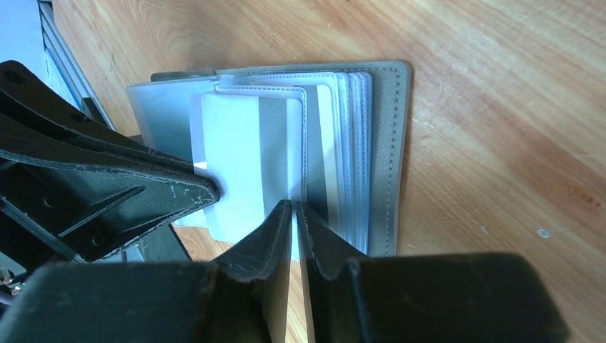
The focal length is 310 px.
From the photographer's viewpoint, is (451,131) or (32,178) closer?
(451,131)

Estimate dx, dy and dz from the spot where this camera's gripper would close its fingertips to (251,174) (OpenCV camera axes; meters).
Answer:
(-0.018, -0.016, 0.001)

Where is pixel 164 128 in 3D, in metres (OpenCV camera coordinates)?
(-0.075, -0.023, 0.170)

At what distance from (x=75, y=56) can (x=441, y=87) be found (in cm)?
48.5

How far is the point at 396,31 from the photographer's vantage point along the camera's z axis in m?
0.112

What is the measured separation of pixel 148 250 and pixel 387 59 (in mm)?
365

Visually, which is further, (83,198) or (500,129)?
(83,198)

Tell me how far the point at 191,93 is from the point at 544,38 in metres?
0.145

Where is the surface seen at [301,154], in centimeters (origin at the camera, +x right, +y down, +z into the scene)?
(0.1, -0.7, 13.7)

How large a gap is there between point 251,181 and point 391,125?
72mm

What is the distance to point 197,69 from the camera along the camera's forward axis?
0.692 ft

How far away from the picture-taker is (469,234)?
111 millimetres

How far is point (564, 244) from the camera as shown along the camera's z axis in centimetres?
9.2

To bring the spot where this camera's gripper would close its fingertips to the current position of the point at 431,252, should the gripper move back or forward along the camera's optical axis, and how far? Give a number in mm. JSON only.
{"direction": "back", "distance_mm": 26}

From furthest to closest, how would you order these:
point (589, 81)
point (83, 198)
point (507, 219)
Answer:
point (83, 198), point (507, 219), point (589, 81)

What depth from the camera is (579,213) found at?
8.8 cm

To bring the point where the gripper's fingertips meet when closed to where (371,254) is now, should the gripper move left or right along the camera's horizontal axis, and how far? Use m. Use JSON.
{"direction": "right", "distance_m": 0.038}

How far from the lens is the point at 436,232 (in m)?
0.120

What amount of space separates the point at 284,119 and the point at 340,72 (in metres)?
0.033

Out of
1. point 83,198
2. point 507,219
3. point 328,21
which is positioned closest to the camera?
point 507,219

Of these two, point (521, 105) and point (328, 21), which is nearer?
point (521, 105)

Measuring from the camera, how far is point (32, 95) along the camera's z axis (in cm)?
14.8

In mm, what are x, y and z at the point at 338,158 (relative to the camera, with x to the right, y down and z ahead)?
(16, -4, 126)

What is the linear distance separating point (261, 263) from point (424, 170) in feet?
0.246

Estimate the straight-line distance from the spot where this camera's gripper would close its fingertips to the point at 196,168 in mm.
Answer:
51

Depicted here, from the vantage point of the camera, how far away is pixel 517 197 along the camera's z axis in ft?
0.321

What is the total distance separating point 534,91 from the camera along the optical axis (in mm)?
88
